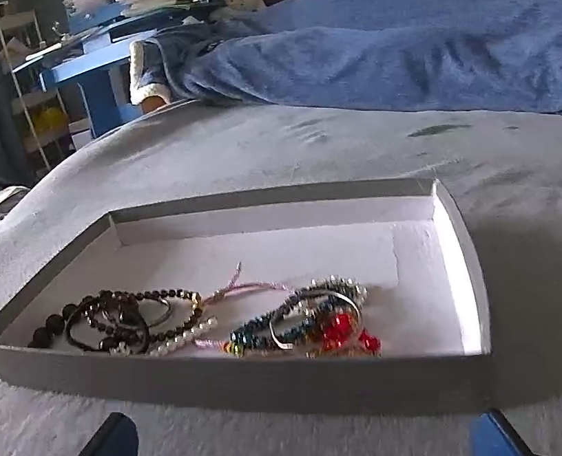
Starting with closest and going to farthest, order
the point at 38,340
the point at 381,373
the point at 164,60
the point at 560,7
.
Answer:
the point at 381,373, the point at 38,340, the point at 560,7, the point at 164,60

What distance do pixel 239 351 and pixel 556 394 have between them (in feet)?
0.524

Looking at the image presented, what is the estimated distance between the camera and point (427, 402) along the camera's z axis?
15.8 cm

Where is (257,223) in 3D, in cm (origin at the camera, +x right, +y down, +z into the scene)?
(-1.9, -0.4, 34.7)

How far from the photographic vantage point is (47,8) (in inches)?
70.24

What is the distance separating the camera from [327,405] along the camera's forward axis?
0.554 ft

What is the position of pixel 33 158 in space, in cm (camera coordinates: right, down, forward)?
(-127.1, -40.9, 191.8)

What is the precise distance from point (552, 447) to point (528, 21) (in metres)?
0.968

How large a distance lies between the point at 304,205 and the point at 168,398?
191 millimetres

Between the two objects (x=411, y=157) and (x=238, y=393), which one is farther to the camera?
(x=411, y=157)

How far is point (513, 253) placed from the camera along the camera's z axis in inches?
10.63

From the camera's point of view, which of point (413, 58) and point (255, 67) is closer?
point (413, 58)

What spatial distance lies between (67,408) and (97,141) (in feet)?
2.259

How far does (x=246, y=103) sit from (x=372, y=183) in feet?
2.464

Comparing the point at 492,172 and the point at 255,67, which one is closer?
the point at 492,172

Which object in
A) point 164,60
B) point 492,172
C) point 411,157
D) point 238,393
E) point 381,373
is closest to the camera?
point 381,373

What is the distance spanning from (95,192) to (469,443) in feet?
1.884

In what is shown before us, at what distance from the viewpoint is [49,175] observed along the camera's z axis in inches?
26.38

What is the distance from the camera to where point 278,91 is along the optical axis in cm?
96.3

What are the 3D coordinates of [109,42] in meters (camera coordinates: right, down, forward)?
(-0.642, -0.726, 1.408)

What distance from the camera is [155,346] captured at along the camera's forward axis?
235mm

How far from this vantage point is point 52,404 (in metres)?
0.205

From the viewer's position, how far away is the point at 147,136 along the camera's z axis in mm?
798
